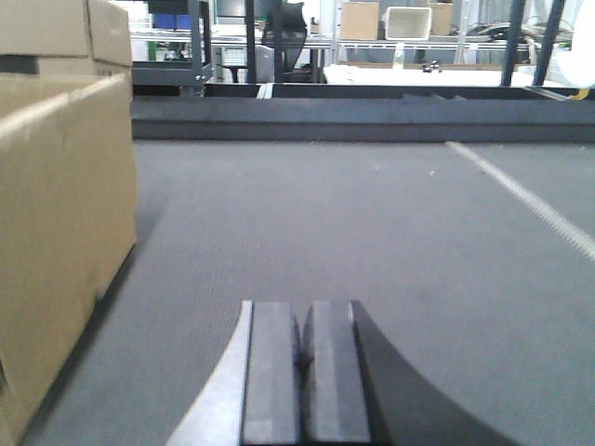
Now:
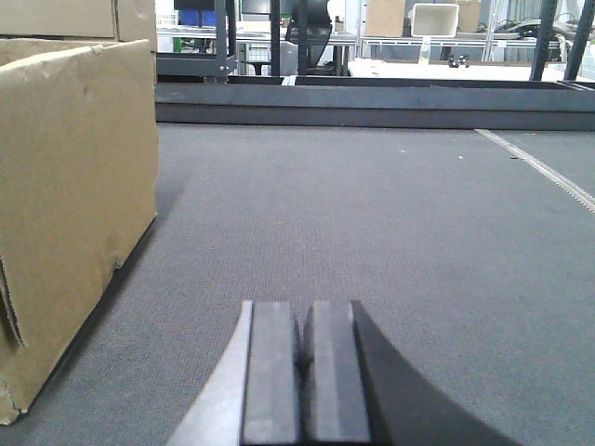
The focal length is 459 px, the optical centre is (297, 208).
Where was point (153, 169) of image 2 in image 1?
[132, 197]
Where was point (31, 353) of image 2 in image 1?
[16, 395]
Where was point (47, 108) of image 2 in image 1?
[29, 161]
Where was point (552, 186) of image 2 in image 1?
[518, 201]
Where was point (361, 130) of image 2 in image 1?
[336, 144]
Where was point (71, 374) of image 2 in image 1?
[56, 414]
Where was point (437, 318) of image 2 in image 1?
[409, 341]
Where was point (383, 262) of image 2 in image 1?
[358, 285]
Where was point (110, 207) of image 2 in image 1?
[90, 243]
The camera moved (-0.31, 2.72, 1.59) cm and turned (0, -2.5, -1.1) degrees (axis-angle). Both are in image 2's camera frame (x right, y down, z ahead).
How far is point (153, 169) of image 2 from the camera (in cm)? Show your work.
Same point in image 1: (132, 197)
Lens distortion: small
Corrected for the turn = (132, 197) rotated by (0, 2.5, 1.1) degrees = (155, 194)
Disparity in y = 194 − 169 = 25 px
Pixels from centre = 194 − 208 = -14 px
Depth = (focal length × move down − pixels from centre × move ahead) ÷ disparity = (459 × 2.72 − (-14) × 1.59) ÷ 25 = (1248.48 − (-22.26)) ÷ 25 = 1270.74 ÷ 25 = 50.8 cm
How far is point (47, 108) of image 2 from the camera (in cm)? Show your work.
Same point in image 1: (29, 161)
Lens distortion: small
Corrected for the turn = (29, 161) rotated by (0, 2.5, 1.1) degrees = (56, 157)
Disparity in y = 157 − 108 = 49 px
Pixels from centre = 157 − 208 = -51 px
Depth = (focal length × move down − pixels from centre × move ahead) ÷ disparity = (459 × 2.72 − (-51) × 1.59) ÷ 49 = (1248.48 − (-81.09)) ÷ 49 = 1329.57 ÷ 49 = 27.1 cm
